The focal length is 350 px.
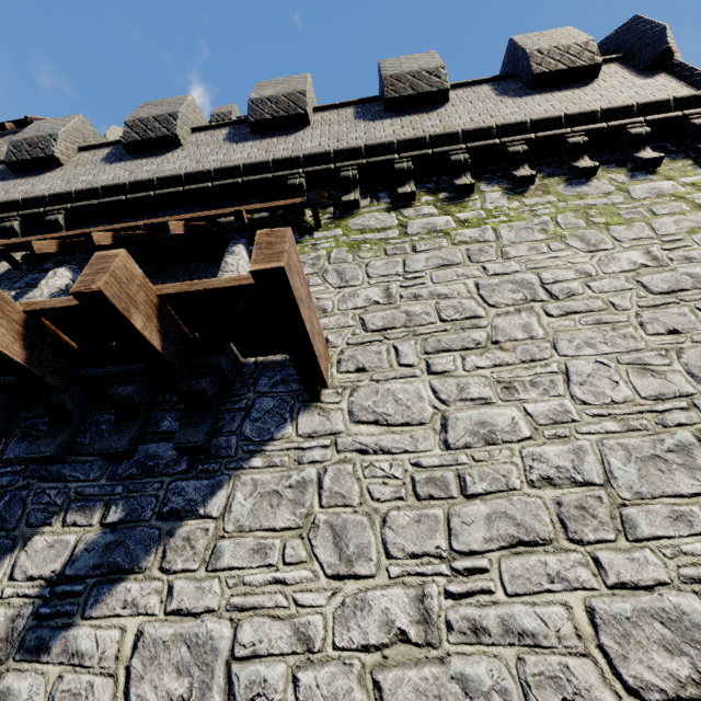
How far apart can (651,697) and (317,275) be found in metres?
5.20

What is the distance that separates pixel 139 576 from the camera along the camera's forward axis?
3.14 meters

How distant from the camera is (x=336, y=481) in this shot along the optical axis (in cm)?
341

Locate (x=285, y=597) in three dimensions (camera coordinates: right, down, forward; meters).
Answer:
(-0.54, 2.04, 2.89)

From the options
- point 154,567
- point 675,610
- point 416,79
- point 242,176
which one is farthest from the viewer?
point 416,79

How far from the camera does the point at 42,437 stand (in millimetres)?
4000

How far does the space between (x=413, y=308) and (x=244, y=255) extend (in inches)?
115

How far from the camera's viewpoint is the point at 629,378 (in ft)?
12.0

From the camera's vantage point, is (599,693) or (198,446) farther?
(198,446)

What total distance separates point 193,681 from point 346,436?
7.29ft

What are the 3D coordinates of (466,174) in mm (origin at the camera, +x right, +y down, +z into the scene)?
(2072, -3152, 6285)

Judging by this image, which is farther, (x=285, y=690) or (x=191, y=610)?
(x=191, y=610)

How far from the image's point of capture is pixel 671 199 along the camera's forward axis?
528cm

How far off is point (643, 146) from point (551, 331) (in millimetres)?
4618

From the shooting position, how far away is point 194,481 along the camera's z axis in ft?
11.8

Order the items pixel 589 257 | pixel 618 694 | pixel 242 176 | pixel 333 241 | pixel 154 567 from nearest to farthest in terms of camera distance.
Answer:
pixel 618 694
pixel 154 567
pixel 589 257
pixel 333 241
pixel 242 176

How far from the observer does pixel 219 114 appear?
21266mm

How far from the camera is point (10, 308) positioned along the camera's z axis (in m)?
3.55

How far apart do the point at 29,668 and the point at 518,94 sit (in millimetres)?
10843

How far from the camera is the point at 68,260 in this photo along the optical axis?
6617mm

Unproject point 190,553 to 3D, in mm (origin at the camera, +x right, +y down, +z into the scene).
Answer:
(-1463, 1852, 3195)

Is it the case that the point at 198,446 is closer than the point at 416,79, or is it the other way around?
the point at 198,446

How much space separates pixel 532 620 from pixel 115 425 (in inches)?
173
